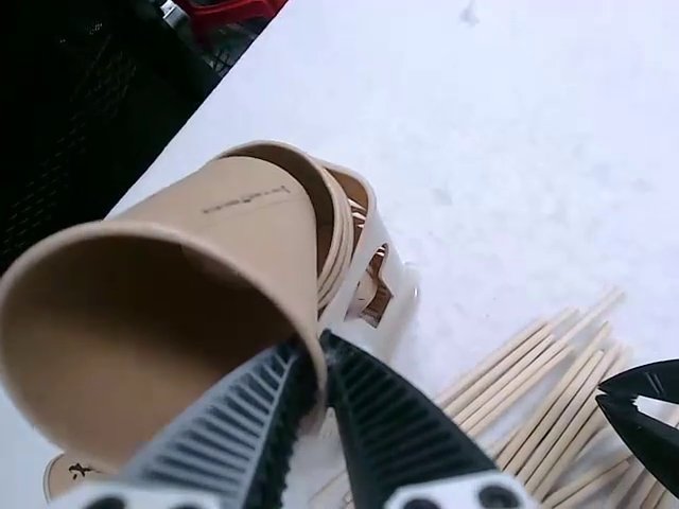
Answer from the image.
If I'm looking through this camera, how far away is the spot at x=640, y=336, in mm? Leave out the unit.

281

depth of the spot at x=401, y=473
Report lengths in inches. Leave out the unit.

3.5

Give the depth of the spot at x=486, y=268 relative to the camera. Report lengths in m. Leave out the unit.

0.315

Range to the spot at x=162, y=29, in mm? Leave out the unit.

635

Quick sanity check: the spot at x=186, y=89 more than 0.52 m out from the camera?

yes

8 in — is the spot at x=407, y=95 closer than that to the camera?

no

